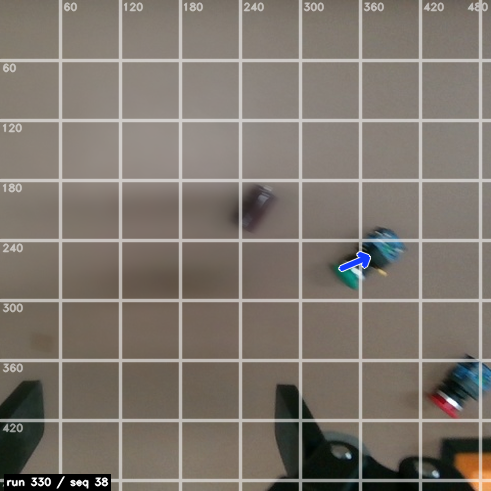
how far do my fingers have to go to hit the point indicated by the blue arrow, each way 226mm to the right, then 12mm up, then 306mm forward
